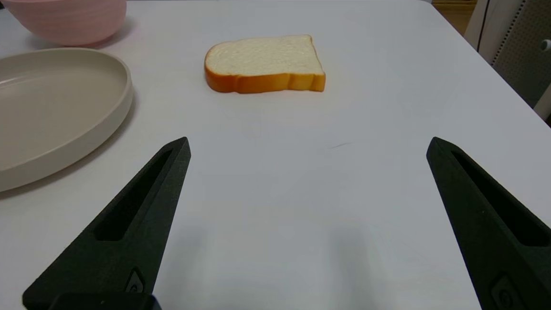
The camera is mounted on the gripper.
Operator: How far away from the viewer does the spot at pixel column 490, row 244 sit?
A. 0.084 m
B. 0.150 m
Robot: A
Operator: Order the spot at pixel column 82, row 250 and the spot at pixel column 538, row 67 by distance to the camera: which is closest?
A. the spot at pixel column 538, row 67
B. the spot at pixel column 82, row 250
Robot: B
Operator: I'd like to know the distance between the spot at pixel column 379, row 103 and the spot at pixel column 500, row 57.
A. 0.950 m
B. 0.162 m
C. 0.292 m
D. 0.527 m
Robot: A
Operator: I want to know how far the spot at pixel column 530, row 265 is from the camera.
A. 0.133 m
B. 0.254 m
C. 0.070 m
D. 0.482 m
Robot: C
